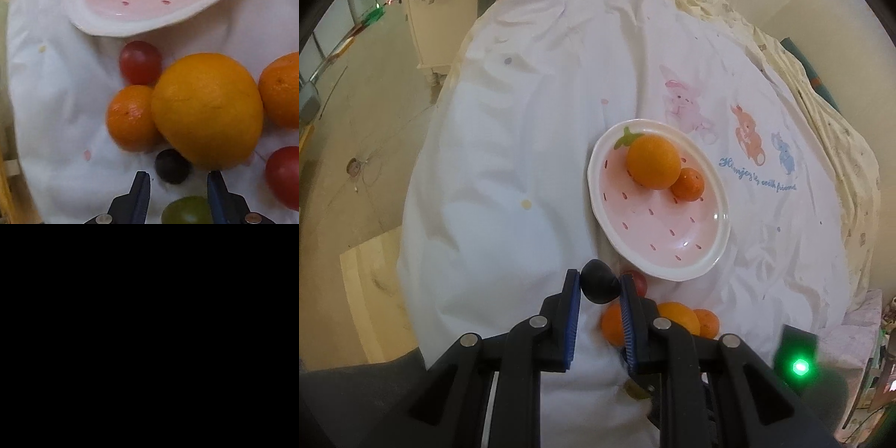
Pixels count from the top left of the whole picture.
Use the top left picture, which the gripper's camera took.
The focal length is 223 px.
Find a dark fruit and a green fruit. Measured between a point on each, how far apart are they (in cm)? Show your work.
Dark fruit: pixel (172, 165), depth ≈ 13.4 cm
Green fruit: pixel (187, 219), depth ≈ 11.6 cm
Difference in the image plane ≈ 2.9 cm
Depth difference = 13.4 − 11.6 = 1.8 cm
Straight-line distance = √(difference in the image plane² + depth difference²) = √(2.9² + 1.8²) = 3.4 cm
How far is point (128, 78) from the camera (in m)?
0.150
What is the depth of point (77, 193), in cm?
17.2
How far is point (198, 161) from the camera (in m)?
0.112
